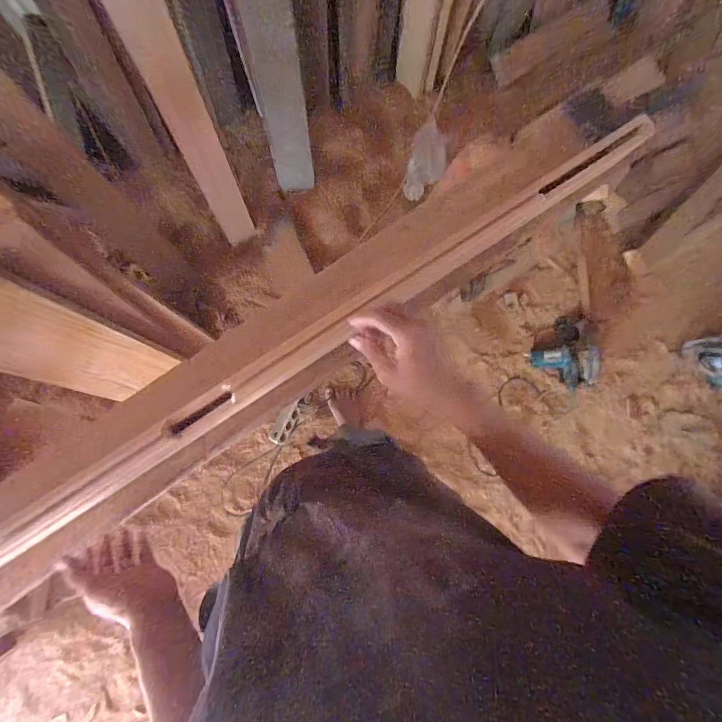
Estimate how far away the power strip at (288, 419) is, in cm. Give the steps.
Opposite edges: (302, 398), (274, 444)
Physical span ~ 18.9 cm
Span in the image = sqrt((302 - 274)**2 + (444 - 398)**2) = 54 px
Focal length ~ 370 px
Depth = focal length * physical span / span in the image = 370 * 18.9 / 54 = 129.5 cm
